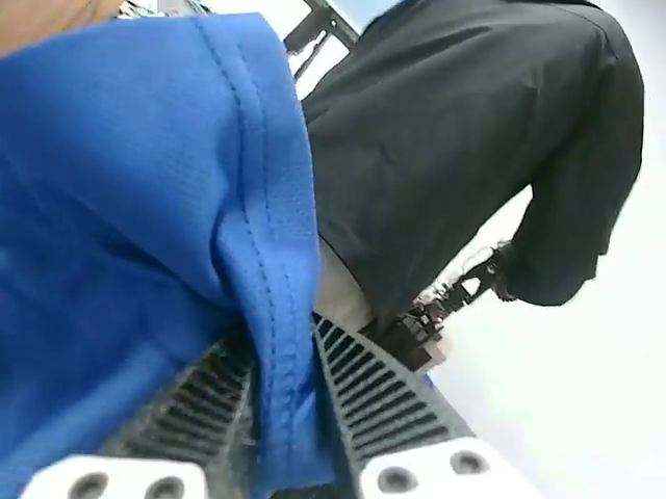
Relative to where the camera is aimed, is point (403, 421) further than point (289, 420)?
No

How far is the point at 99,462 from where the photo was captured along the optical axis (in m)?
0.074

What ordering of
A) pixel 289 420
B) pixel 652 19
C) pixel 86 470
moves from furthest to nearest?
pixel 652 19
pixel 289 420
pixel 86 470

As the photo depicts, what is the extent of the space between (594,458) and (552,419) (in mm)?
128

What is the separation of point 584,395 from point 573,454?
153 millimetres

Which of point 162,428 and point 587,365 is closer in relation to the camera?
point 162,428

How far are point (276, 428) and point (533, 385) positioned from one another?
1.379m

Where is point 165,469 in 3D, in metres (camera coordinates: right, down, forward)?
(-0.025, 0.035, 0.073)

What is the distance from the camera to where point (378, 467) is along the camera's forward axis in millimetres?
75

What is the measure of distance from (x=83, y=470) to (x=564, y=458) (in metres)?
1.375

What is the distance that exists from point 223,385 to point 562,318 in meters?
1.457

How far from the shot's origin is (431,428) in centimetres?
8.5

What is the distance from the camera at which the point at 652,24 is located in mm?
1667

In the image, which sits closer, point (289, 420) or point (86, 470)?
point (86, 470)

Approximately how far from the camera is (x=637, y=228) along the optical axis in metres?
1.391

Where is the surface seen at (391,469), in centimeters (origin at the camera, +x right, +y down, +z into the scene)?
(1.0, 3.6, 7.5)

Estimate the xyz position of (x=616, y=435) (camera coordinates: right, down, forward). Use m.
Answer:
(0.709, 0.471, 1.158)

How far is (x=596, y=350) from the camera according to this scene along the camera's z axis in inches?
50.34

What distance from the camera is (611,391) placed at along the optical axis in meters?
1.213

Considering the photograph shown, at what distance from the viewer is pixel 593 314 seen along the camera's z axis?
133.0cm

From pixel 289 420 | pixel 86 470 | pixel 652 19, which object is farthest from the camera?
pixel 652 19

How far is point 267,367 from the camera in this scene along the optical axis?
110 mm

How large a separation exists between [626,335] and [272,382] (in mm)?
1425
